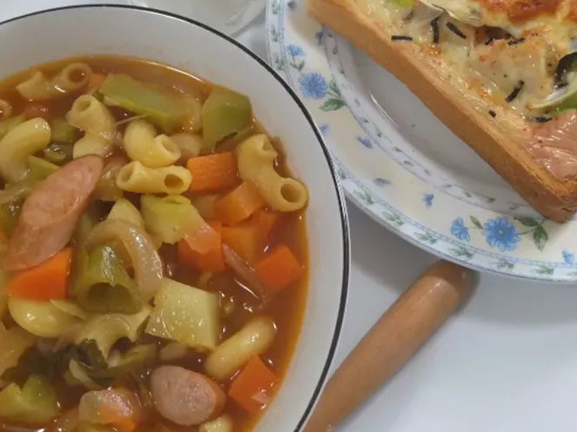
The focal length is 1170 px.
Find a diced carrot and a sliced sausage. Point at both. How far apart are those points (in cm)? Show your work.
Diced carrot: at (43, 279), depth ≈ 30.9 cm
Sliced sausage: at (52, 212), depth ≈ 31.3 cm
Offset across the image ≈ 1.7 cm
Depth offset = 31.3 - 30.9 = 0.4 cm
Distance = √(offset across the image² + depth offset²) = √(1.7² + 0.4²) = 1.7 cm
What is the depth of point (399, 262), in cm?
35.7
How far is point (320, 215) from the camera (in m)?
0.318
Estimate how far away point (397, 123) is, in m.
0.380
